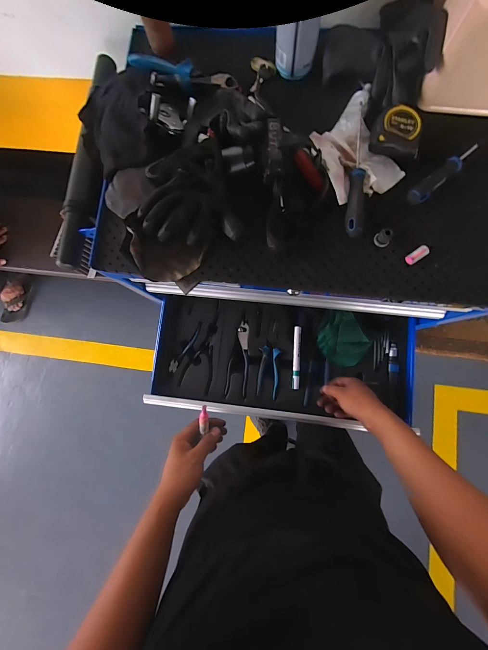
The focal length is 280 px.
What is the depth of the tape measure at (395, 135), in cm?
41.4
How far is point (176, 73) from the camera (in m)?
0.443
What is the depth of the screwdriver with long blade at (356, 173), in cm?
42.5
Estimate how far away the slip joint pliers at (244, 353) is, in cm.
65.8
